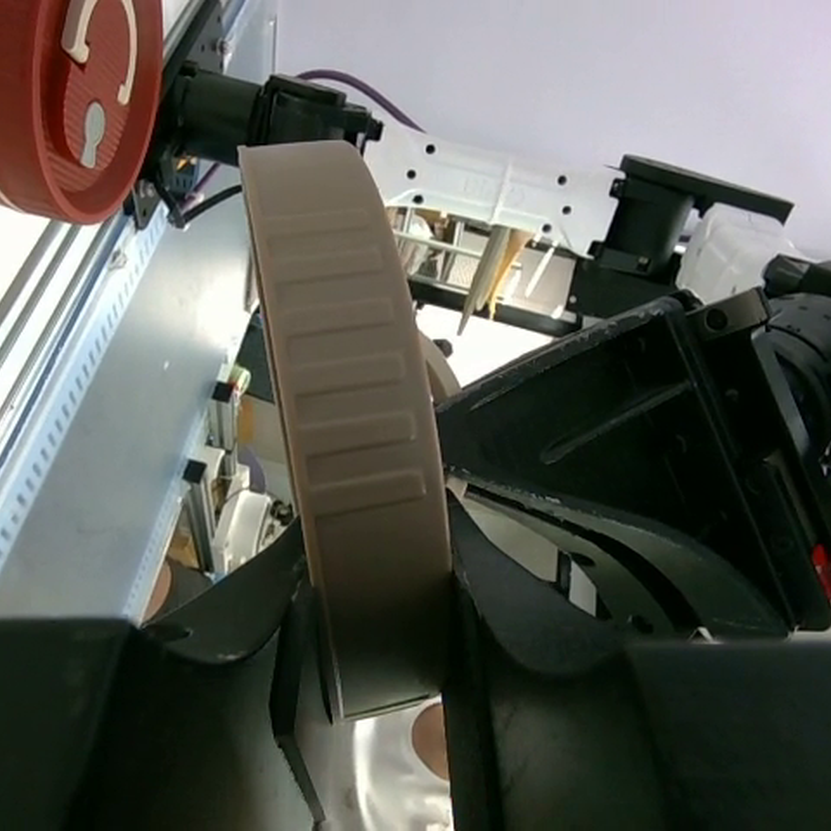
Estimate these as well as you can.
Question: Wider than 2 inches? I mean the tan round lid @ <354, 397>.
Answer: nope

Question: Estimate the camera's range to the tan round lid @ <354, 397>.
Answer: 9.0 centimetres, roughly.

